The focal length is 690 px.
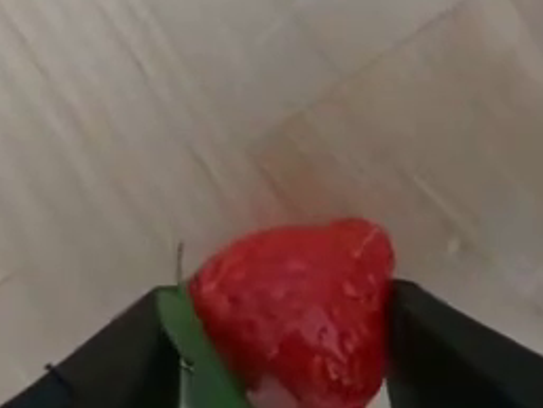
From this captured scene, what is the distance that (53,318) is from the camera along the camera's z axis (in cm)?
12.3

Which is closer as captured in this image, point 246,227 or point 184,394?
point 184,394

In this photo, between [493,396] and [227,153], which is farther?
[227,153]

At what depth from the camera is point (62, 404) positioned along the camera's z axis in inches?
2.56

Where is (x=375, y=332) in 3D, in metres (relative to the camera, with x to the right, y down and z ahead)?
(0.015, 0.018, 0.100)

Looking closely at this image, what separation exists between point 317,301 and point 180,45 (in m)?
0.05

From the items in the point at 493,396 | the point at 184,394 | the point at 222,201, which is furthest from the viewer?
the point at 222,201

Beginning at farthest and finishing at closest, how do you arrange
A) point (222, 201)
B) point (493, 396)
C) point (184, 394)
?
point (222, 201), point (184, 394), point (493, 396)

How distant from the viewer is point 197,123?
0.377 feet

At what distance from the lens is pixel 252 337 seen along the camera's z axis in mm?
95

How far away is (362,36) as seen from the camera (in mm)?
112

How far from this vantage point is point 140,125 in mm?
115

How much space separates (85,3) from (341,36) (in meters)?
0.04

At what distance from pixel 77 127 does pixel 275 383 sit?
5.4cm

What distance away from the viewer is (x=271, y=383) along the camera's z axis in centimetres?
9.6

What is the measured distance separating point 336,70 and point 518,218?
0.04m

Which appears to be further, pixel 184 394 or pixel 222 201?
pixel 222 201

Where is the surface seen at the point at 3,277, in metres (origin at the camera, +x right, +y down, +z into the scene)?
(-0.049, 0.014, 0.121)

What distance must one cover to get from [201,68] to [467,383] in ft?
0.21

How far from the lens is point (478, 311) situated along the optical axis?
124mm

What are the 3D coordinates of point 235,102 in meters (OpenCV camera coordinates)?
(-0.006, -0.017, 0.114)

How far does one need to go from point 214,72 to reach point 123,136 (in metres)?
0.02

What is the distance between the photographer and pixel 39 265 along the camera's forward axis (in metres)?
0.12
